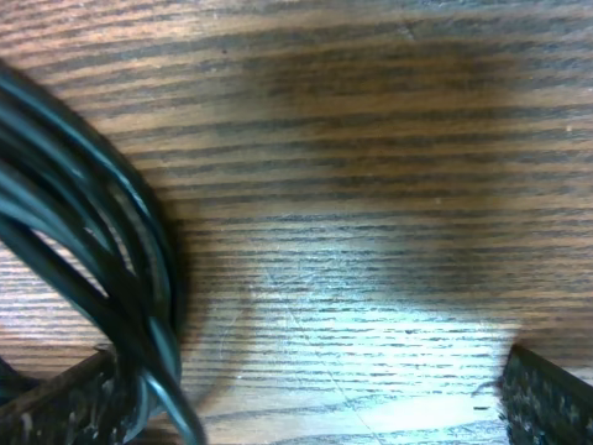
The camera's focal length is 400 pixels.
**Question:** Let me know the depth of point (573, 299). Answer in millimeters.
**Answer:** roughly 82 mm

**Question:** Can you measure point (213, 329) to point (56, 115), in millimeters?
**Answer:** roughly 62 mm

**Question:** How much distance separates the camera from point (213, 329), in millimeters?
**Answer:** roughly 108 mm

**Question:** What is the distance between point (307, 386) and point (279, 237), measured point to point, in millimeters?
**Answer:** roughly 44 mm

